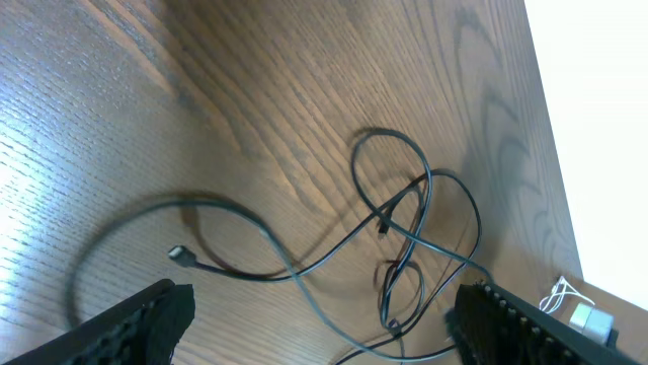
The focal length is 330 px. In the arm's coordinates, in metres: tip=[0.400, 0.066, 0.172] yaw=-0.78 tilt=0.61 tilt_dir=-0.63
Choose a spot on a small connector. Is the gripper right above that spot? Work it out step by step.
Small connector: pixel (180, 253)
Going straight down, the gripper lands at: (181, 152)
Error right in the image ≈ -0.012 m
Error up in the image ≈ -0.082 m
Image right, in the arm's axes = (cos(yaw), sin(yaw)) = (cos(-0.78), sin(-0.78)) = (0.711, -0.703)
Image up, in the arm's axes = (-sin(yaw), cos(yaw)) = (0.703, 0.711)
Move = error right × image right + error up × image up = -0.012 × (0.711, -0.703) + (-0.082) × (0.703, 0.711) = (-0.066, -0.050) m
New position = tip + move = (0.400, 0.066) + (-0.066, -0.050) = (0.334, 0.016) m
Length of the move = √((-0.066)² + (-0.050)²) = 0.083 m
Lined up (within 0.02 m)? 0.083 ≥ 0.02, so no
